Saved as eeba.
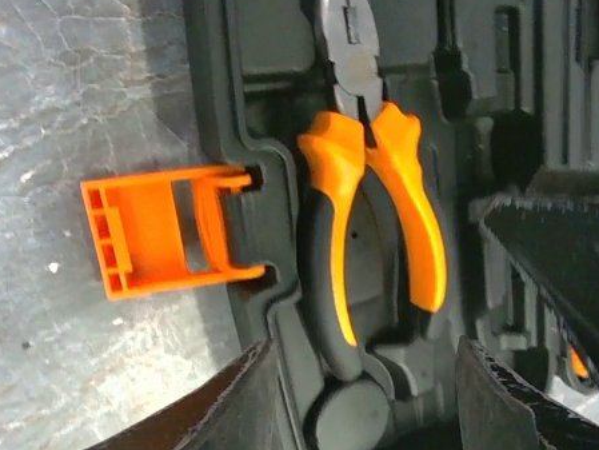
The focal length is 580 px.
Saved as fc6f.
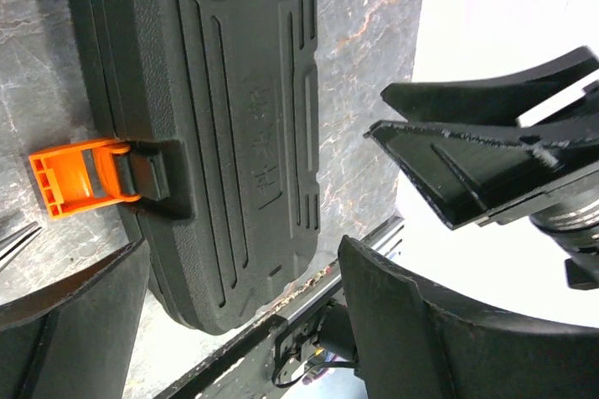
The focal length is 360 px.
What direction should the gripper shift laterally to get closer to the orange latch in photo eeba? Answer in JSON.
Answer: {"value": "left"}
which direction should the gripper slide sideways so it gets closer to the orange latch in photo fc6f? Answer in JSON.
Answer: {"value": "left"}
